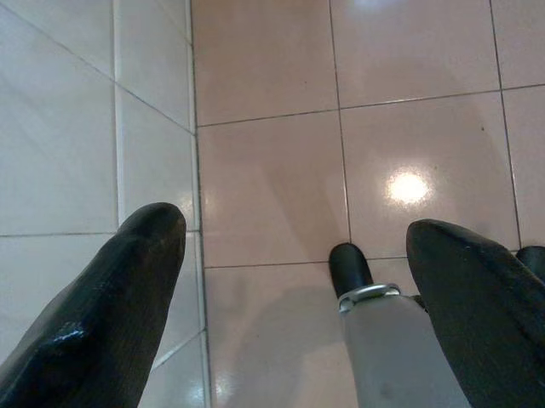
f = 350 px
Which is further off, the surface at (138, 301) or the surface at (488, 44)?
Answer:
Between the surface at (138, 301) and the surface at (488, 44), the greater distance from the camera belongs to the surface at (488, 44).
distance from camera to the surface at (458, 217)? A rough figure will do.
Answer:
The range from the camera to the surface at (458, 217) is 62 centimetres.
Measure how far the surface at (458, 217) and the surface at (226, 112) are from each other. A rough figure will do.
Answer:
The estimated distance from the surface at (226, 112) to the surface at (458, 217) is 49 centimetres.
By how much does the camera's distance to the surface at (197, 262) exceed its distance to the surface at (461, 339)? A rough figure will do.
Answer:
The range offset of the surface at (197, 262) beyond the surface at (461, 339) is 61 centimetres.
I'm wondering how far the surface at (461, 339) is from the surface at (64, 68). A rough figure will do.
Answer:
The actual distance between the surface at (64, 68) and the surface at (461, 339) is close to 47 centimetres.
